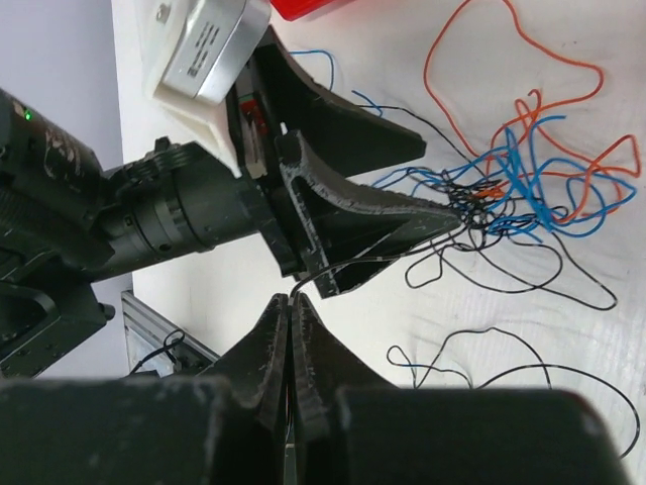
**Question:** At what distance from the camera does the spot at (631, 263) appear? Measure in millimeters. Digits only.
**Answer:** 258

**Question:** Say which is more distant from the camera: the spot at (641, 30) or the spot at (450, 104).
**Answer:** spot at (450, 104)

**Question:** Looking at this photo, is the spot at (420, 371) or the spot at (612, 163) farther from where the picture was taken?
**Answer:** spot at (420, 371)

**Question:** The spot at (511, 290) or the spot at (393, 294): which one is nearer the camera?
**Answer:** spot at (511, 290)

